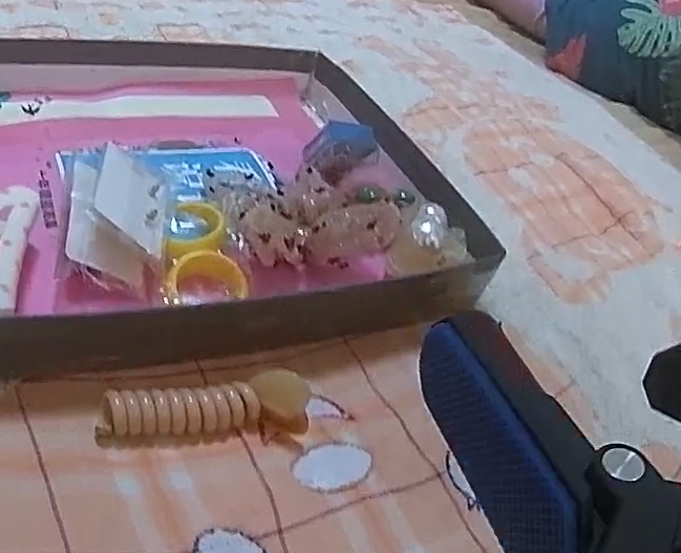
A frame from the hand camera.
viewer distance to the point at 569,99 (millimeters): 668
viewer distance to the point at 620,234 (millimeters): 471
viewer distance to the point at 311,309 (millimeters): 273
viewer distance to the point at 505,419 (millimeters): 91
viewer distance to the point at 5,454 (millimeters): 199
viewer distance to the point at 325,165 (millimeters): 361
